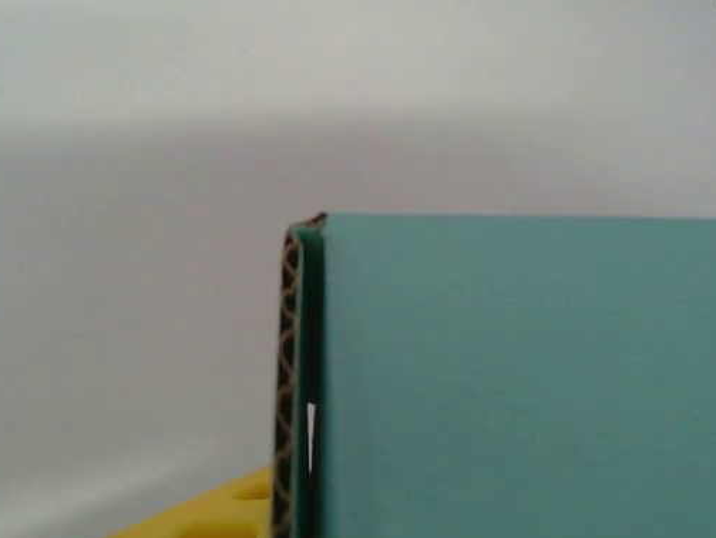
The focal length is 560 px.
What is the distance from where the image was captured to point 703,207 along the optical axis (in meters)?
0.422

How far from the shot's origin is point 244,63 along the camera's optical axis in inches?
12.02

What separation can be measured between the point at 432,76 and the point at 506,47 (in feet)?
0.267

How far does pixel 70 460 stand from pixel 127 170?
12.8cm

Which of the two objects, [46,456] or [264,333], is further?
[264,333]

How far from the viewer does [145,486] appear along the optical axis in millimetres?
199

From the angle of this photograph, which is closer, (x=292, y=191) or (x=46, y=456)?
(x=46, y=456)

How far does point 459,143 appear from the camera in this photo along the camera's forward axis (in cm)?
34.7

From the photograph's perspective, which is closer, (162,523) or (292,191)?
(162,523)

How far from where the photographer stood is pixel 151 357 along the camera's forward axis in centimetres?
21.9

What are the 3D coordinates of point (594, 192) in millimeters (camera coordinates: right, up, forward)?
(155, 50, 379)

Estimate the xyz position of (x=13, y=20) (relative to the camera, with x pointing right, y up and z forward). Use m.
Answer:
(-0.166, 0.120, 0.258)

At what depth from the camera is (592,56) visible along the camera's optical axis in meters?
0.451

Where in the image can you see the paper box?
[538, 427]

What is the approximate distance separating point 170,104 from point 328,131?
8.5 cm

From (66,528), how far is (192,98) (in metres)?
0.203

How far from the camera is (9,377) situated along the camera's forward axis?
0.639 ft

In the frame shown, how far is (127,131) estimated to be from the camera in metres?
0.258
